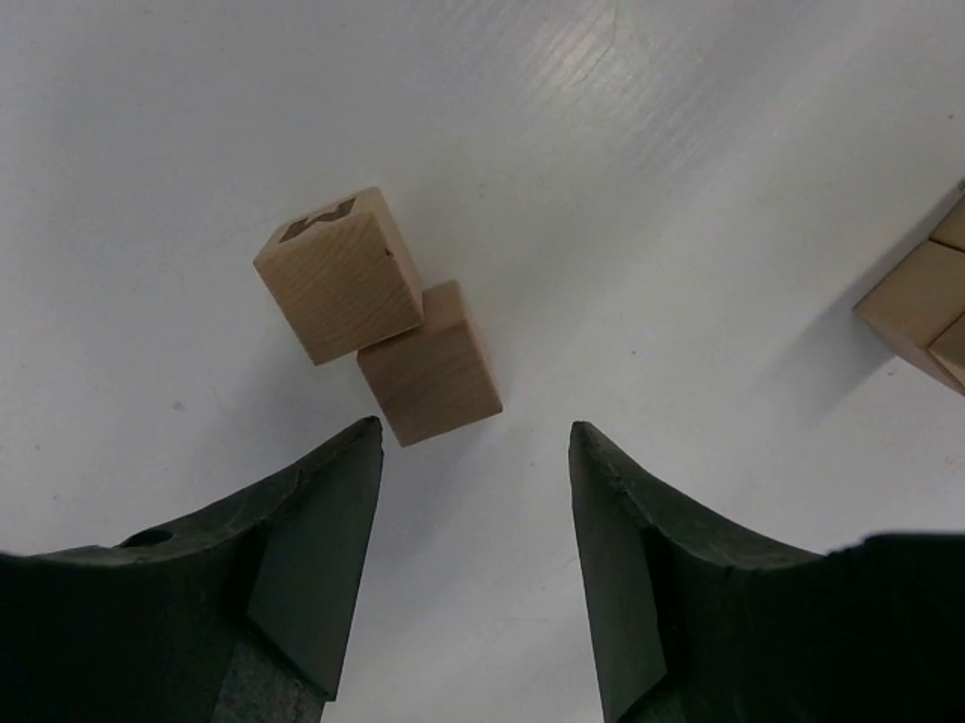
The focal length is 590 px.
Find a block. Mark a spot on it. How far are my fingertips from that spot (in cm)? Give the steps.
Where the fingertips would meet: at (473, 432), depth ≈ 14.9 cm
Block: at (427, 375), depth ≈ 15.1 cm
Forward = object depth - fingertip depth = 15.1 - 14.9 = 0.2 cm
Right of the fingertips ≈ -1.2 cm
Down from the fingertips ≈ -1.4 cm
Straight-line distance = √(forward² + right² + down²) = √(0.2² + (-1.2)² + (-1.4)²) = 1.9 cm
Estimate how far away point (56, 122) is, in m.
0.140
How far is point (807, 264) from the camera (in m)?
0.182
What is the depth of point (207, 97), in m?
0.141
